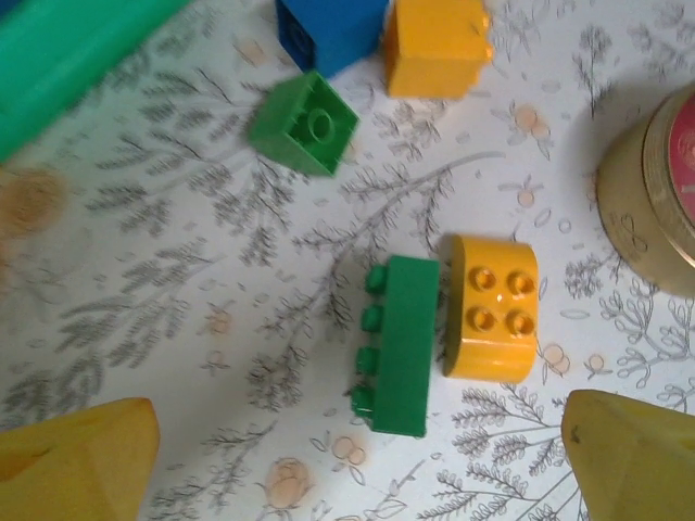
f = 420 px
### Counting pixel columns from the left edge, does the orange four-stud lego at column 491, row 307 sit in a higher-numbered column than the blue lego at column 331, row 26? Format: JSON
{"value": "yes"}

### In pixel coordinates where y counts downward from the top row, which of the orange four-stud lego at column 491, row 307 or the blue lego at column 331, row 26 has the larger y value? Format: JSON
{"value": "the orange four-stud lego"}

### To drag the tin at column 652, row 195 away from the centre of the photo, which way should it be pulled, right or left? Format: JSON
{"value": "right"}

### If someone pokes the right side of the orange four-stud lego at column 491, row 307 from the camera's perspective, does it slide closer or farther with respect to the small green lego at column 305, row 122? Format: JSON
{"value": "closer"}

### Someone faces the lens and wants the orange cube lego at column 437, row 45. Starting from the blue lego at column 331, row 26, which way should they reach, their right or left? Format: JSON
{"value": "left"}

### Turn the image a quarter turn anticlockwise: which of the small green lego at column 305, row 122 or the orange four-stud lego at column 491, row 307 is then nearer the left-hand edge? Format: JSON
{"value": "the small green lego"}

